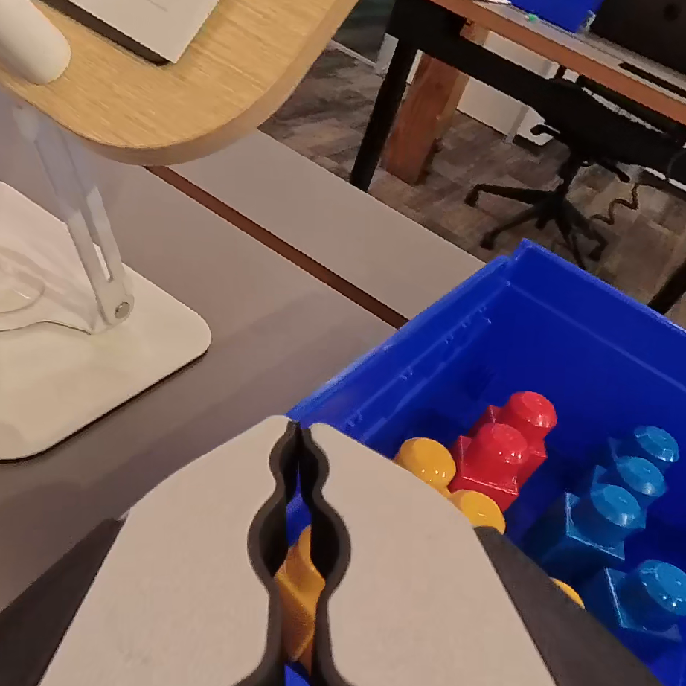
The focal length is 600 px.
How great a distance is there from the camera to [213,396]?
1.107ft

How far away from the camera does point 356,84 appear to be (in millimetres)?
3926

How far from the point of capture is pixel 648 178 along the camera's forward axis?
427.6cm

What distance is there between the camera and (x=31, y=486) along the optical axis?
25.3 cm

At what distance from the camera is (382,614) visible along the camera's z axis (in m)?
0.075

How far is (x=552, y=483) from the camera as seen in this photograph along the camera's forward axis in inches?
14.60

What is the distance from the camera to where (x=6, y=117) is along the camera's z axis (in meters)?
0.517

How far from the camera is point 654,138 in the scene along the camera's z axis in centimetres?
151.8
